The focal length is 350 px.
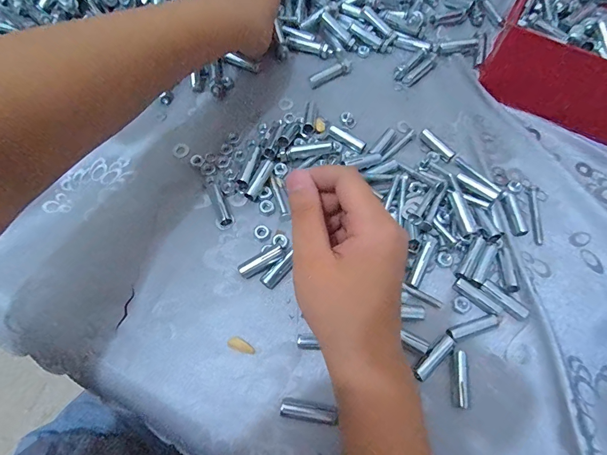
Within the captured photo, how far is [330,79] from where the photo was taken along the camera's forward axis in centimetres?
38.2

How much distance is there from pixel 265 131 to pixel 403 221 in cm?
15.9

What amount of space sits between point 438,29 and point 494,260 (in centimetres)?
29.4

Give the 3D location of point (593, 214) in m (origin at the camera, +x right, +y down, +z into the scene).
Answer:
(0.268, -0.012, 0.323)

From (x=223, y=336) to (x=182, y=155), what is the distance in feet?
0.572

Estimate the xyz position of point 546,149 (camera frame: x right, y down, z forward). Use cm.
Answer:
(24.5, -7.9, 35.2)

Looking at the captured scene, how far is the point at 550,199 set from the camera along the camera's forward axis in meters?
0.328

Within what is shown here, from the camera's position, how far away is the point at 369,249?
180 millimetres

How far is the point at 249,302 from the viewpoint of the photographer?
27.8 cm

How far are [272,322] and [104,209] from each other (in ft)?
0.590

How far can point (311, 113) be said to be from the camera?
0.353 m

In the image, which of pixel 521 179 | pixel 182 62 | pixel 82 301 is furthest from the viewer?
pixel 521 179

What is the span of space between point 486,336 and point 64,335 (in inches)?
12.80

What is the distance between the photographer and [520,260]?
0.982 ft

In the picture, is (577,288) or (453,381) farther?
(577,288)

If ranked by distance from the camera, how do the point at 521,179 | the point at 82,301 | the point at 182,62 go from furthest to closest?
the point at 521,179 → the point at 82,301 → the point at 182,62

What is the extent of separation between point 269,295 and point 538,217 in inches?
9.98

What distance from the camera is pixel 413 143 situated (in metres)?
0.351

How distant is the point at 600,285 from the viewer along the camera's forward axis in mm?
296

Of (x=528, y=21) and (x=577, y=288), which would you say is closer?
(x=577, y=288)

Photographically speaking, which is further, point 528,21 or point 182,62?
point 528,21

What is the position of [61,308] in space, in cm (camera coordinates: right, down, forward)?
(-18.9, 6.4, 27.3)

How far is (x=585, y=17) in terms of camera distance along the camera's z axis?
0.355 metres
